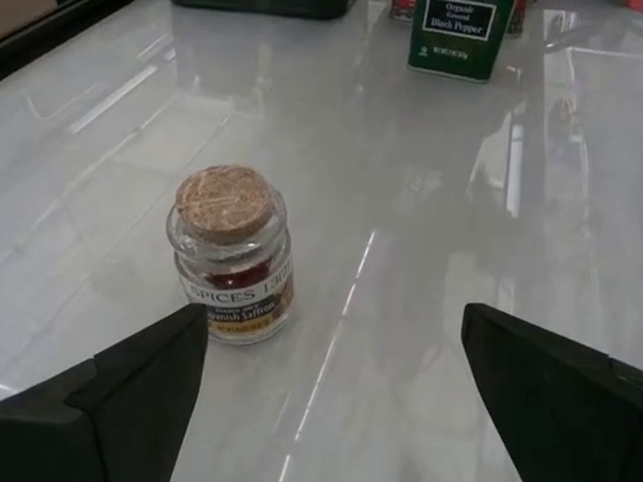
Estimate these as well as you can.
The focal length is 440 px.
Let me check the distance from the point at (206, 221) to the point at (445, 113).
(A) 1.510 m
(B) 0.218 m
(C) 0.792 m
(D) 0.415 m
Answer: B
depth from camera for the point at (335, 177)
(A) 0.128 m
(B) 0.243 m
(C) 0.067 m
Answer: B
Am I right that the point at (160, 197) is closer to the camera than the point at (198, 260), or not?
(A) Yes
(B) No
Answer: B
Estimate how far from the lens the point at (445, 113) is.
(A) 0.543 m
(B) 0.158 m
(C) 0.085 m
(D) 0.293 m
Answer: D
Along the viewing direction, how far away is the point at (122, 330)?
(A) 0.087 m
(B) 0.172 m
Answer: B
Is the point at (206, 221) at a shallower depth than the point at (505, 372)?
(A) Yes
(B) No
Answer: B
